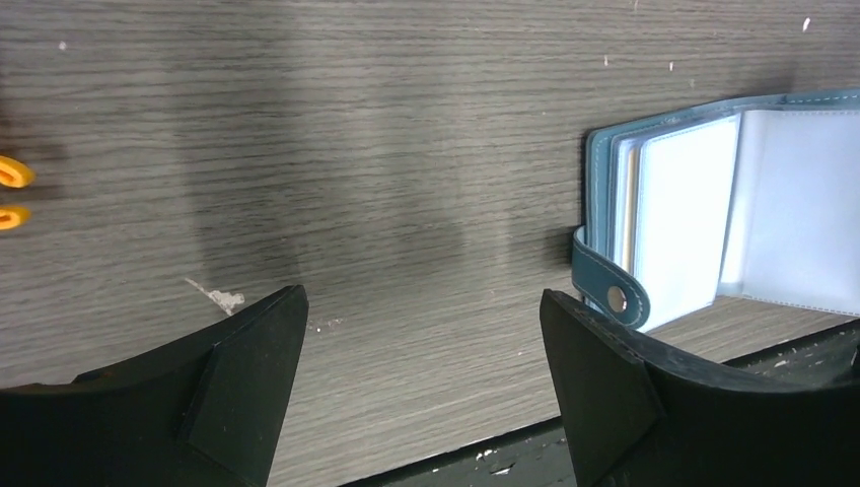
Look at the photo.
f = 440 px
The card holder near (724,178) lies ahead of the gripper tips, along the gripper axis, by 6.8 cm.
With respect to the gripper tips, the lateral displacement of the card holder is 13.7 cm to the right.
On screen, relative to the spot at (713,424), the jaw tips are higher.
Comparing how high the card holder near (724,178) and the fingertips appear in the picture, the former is higher.
